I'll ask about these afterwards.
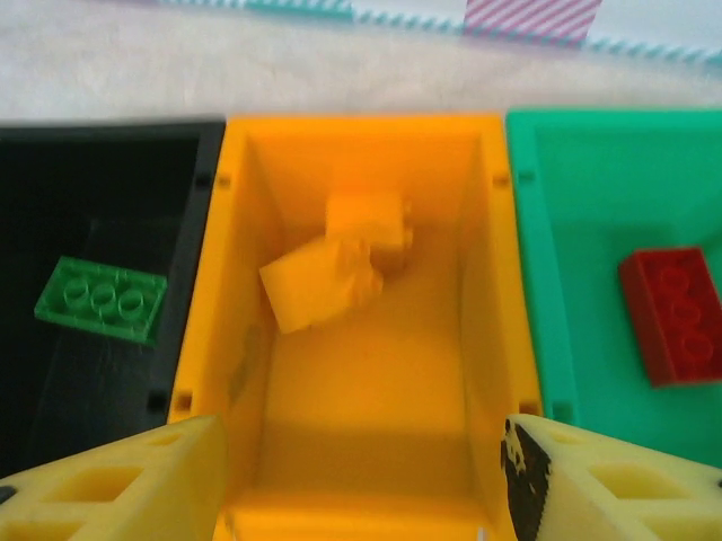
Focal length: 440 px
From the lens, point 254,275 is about 0.20 m away.
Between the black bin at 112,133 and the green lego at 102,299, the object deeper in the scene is the green lego.
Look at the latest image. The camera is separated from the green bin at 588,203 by 0.23 m.
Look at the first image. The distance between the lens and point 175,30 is 0.33 m.
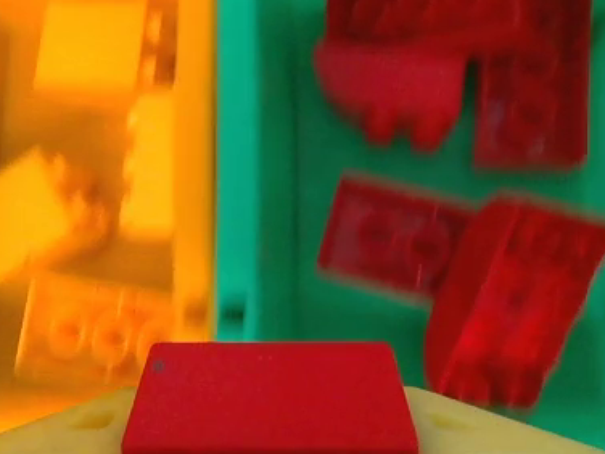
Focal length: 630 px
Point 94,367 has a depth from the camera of 0.21 m.
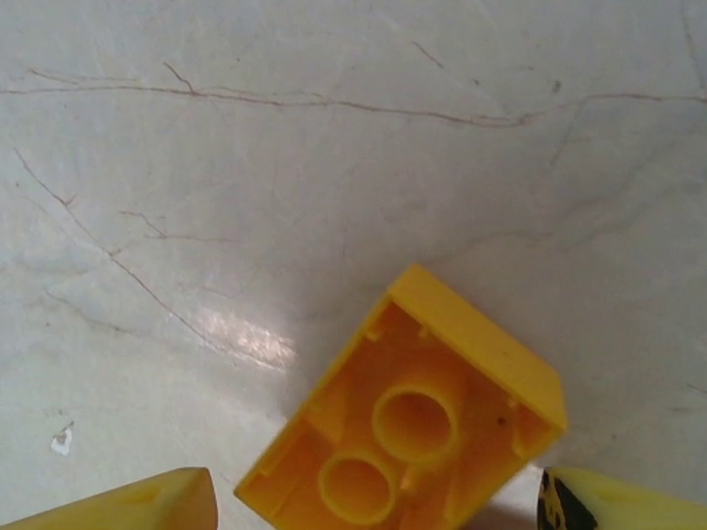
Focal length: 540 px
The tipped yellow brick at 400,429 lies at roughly 0.09 m from the camera.
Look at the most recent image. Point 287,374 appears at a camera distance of 0.11 m.
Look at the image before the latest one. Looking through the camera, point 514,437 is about 0.08 m away.
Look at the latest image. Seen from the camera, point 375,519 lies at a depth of 0.09 m.
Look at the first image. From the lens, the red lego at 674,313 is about 0.20 m away.
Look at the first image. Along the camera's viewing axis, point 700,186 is 0.21 m out.
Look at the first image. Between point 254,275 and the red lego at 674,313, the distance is 0.19 m.
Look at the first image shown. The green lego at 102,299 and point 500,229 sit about 0.20 m from each other.
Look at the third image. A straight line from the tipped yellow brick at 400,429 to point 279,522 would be 0.03 m long.
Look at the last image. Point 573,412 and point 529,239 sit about 0.03 m from each other.
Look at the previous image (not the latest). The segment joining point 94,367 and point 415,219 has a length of 0.12 m.
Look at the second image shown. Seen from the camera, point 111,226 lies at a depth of 0.23 m.
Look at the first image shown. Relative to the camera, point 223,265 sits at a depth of 0.17 m.
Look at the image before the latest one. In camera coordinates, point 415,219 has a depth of 0.20 m.
